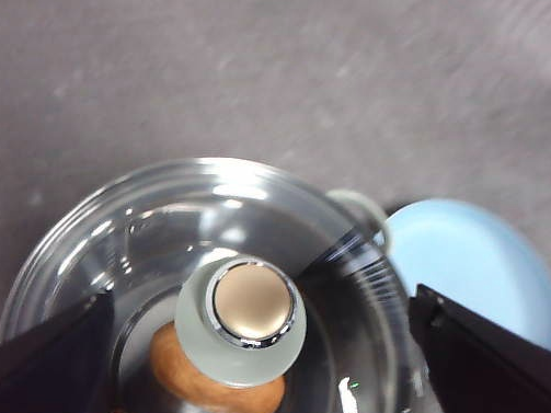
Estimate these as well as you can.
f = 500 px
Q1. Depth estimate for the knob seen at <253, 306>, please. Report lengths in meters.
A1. 0.247 metres

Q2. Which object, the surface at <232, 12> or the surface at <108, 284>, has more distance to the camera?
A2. The surface at <232, 12>

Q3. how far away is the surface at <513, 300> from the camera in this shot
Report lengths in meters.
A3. 0.515 metres

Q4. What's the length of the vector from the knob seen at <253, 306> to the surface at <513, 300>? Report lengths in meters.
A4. 0.370 metres

